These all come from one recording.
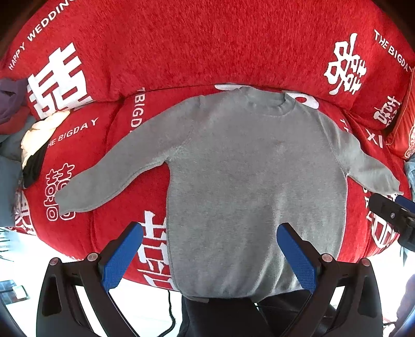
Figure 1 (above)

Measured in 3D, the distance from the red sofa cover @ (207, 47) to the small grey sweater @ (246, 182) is 29.3 centimetres.
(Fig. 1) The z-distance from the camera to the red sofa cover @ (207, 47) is 25.3 centimetres.
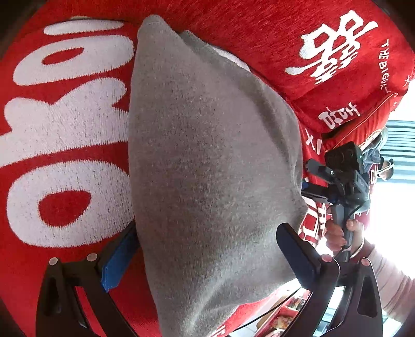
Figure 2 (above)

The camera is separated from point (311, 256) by 6.5 centimetres.
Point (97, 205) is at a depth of 9.1 centimetres.
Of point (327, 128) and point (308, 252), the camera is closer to point (308, 252).
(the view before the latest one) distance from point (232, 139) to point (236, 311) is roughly 36.3 centimetres
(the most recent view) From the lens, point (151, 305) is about 10.1 centimetres away.
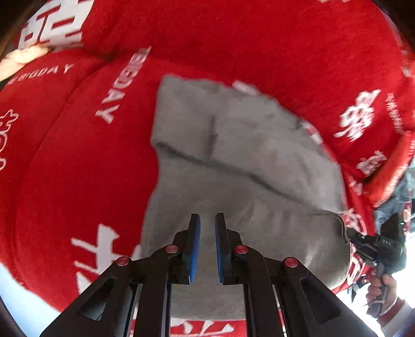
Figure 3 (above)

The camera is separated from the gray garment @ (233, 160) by 19.9 centimetres.
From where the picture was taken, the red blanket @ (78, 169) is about 14.6 centimetres away.
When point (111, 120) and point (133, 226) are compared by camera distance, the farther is point (111, 120).
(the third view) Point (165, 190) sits 16.5 centimetres from the camera.
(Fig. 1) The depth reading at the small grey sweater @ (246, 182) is 29.6 centimetres.
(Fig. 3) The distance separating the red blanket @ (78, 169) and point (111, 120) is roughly 8.0 centimetres.
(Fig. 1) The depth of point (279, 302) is 25.8 centimetres.
